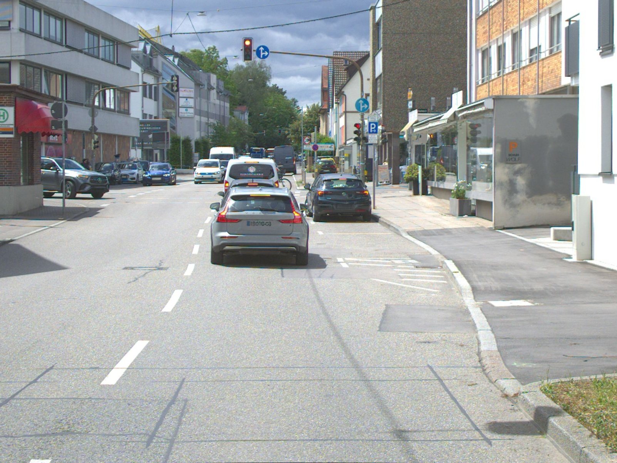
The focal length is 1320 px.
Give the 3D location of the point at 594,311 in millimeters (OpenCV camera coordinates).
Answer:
(3604, 994, 16670)

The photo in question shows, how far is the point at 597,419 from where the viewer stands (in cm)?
850

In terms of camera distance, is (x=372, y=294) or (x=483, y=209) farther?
(x=483, y=209)

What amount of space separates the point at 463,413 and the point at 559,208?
1004 inches

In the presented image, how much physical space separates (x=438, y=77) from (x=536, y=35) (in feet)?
90.0

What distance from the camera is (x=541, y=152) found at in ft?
112

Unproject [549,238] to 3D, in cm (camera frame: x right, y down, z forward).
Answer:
(567, 17, 3115)

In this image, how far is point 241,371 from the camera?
11307mm

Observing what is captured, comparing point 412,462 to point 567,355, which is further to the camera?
point 567,355

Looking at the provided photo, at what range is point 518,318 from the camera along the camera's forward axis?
16009 millimetres

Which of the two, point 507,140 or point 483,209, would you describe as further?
point 483,209

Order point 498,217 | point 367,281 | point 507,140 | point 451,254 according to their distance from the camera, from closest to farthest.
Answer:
1. point 367,281
2. point 451,254
3. point 507,140
4. point 498,217

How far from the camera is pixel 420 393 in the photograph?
33.4 feet

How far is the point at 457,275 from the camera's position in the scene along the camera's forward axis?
2363 centimetres

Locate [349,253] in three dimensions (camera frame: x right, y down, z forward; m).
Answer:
(0.89, 0.48, 29.07)

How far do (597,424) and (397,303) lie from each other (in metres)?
9.85

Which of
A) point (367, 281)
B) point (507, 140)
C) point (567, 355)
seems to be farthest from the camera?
point (507, 140)

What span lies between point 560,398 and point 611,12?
52.4 ft

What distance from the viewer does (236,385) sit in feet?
34.9

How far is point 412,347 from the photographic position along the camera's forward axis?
13.3 metres

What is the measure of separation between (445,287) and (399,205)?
2706 cm

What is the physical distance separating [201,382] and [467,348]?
11.4 ft

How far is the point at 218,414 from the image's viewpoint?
30.4 ft
